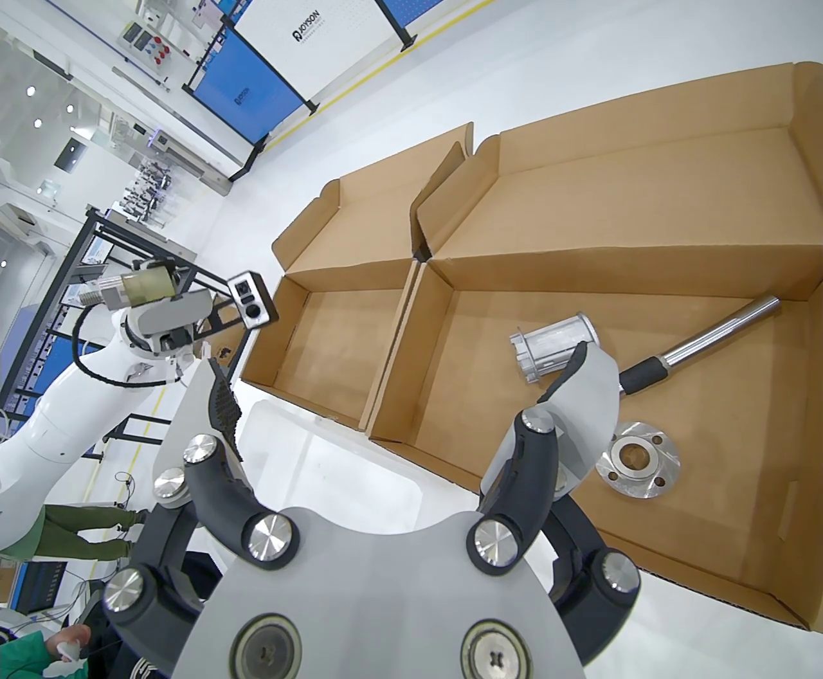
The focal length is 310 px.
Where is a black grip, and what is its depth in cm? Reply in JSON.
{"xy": [644, 375], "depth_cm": 23.2}
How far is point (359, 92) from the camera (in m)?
2.671
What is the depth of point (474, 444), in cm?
31.1
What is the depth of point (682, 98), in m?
0.286
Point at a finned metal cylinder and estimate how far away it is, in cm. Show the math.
Location: (553, 346)
Opposite edges: (516, 362), (594, 326)
Span in the image = sqrt((594 - 516)^2 + (362 - 326)^2) = 86 px
Physical span ≈ 6.8 cm
Depth = focal length * physical span / span in the image = 310 * 6.8 / 86 = 24.5 cm
